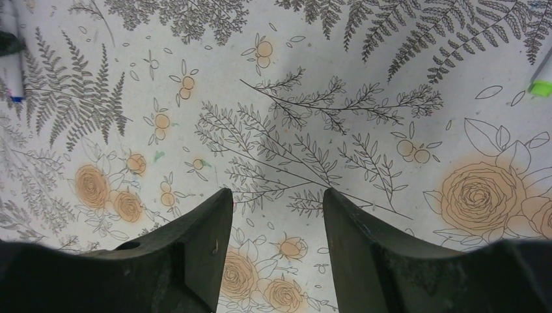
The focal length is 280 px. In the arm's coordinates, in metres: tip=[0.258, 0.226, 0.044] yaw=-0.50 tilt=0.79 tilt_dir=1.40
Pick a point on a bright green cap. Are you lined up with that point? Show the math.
Bright green cap: at (539, 91)
Where the gripper would land if it went straight down: (296, 179)
Offset right in the image ≈ 0.124 m
Offset up in the image ≈ 0.053 m
Image right, in the arm's axes = (cos(yaw), sin(yaw)) = (cos(-0.50), sin(-0.50)) = (0.878, -0.479)
Image up, in the arm's axes = (-sin(yaw), cos(yaw)) = (0.479, 0.878)
Move = offset right × image right + offset up × image up = 0.124 × (0.878, -0.479) + 0.053 × (0.479, 0.878) = (0.134, -0.013) m
Target = tip + move = (0.258, 0.226) + (0.134, -0.013) = (0.392, 0.213) m
Length of the move = √(0.134² + (-0.013)²) = 0.135 m
Lined up (within 0.02 m)? 0.135 ≥ 0.02, so no
